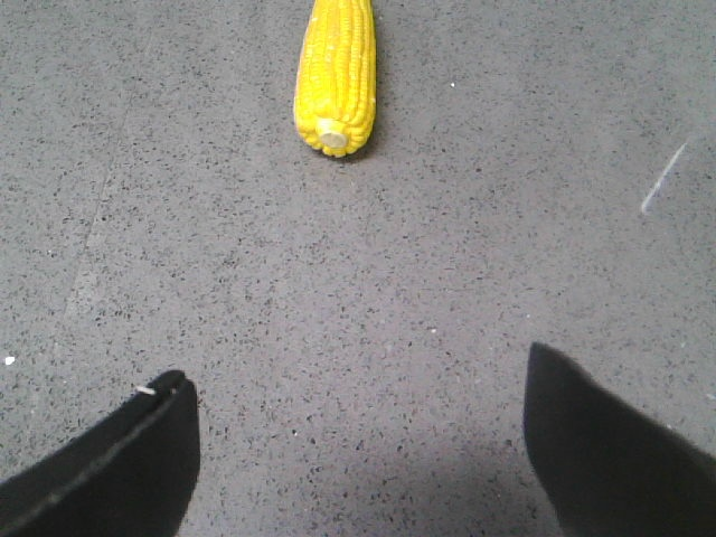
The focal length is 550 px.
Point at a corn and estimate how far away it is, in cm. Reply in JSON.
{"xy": [333, 101], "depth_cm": 33.0}
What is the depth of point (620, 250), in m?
0.33
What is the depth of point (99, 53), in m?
0.41
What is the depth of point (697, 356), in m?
0.29
